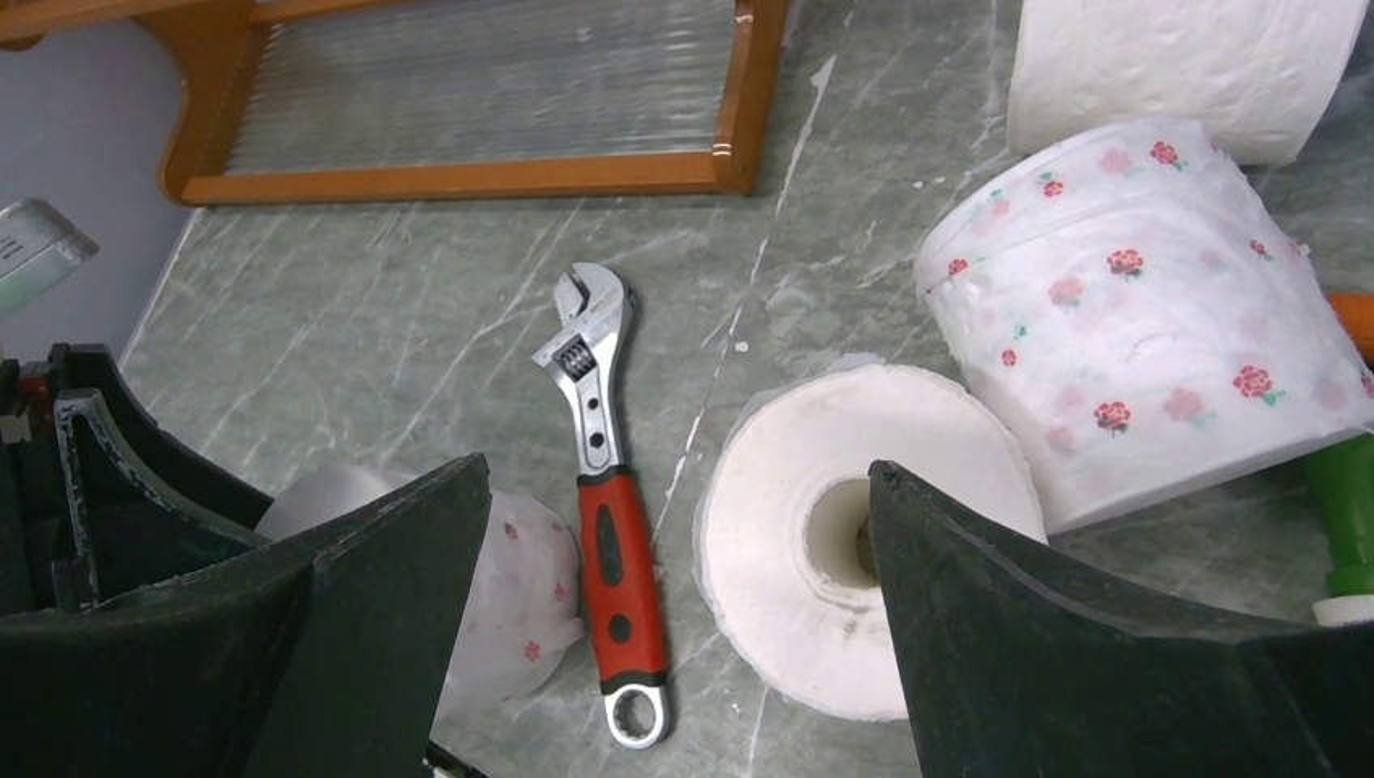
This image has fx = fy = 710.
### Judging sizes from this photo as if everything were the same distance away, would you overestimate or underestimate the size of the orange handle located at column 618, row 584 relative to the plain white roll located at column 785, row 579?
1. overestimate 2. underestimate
2.

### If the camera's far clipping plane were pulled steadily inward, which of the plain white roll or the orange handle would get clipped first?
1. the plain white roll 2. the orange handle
2.

